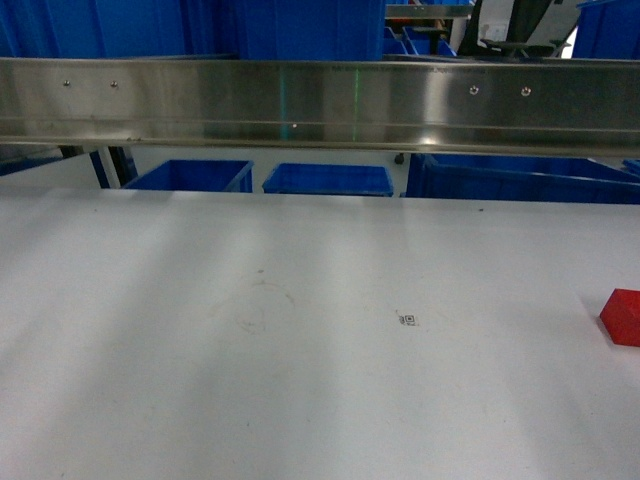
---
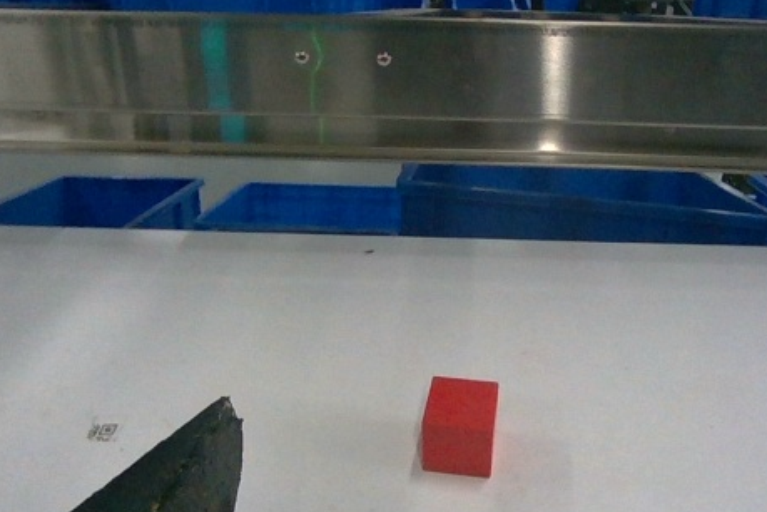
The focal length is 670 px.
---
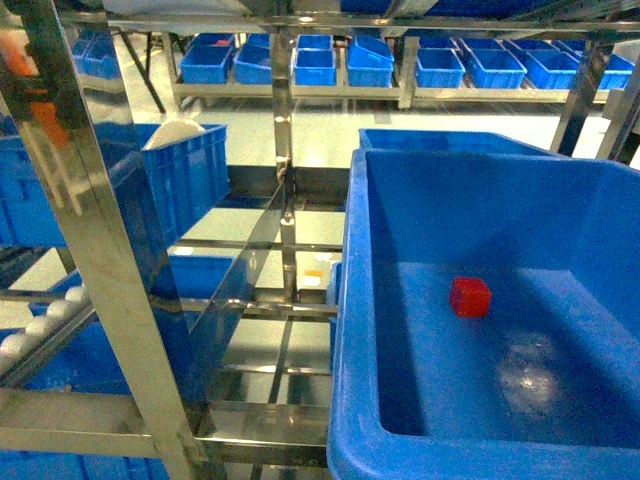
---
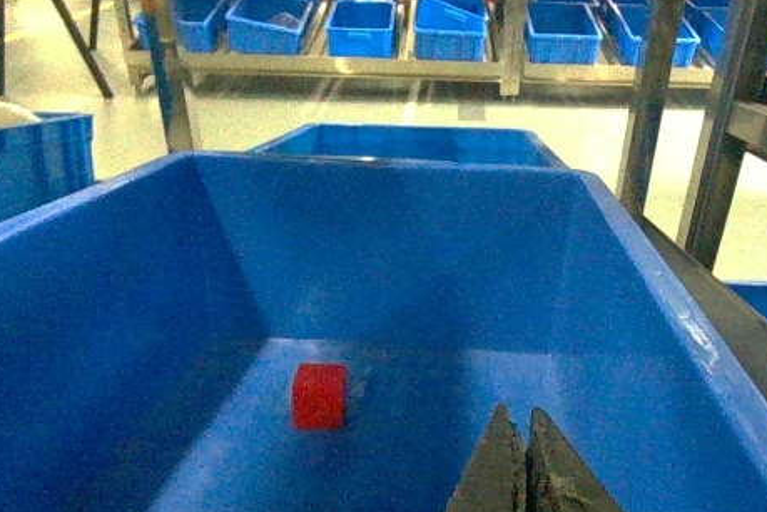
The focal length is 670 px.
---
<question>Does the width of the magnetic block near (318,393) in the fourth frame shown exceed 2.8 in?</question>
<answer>no</answer>
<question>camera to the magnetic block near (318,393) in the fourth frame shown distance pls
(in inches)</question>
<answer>Looks like 18.5 in.</answer>
